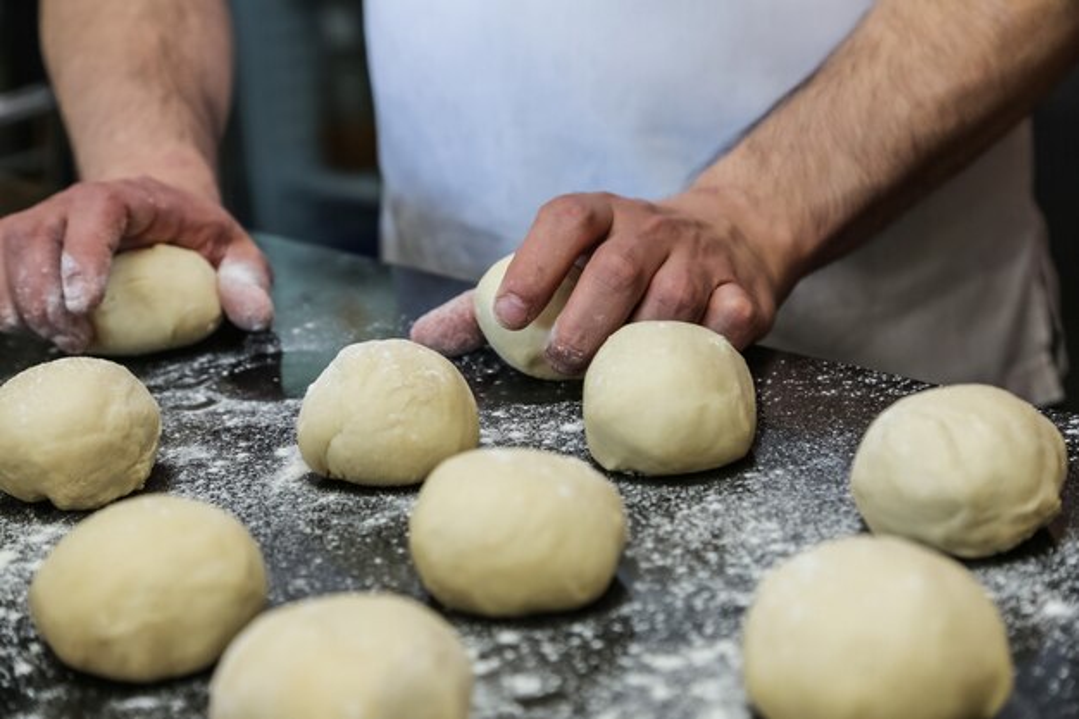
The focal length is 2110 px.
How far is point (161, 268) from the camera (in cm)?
103.3
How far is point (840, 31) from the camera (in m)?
1.06
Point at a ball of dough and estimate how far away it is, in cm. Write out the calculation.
Location: (149, 588)
Endpoints: (33, 619), (261, 559)
Span in the image = √((261 - 33)² + (619 - 559)²) = 236 px
True span ≈ 8.3 cm
Distance from the camera = focal length · true span / span in the image = 2110 · 8.3 / 236 = 74.2 cm
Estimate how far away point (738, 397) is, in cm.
86.6
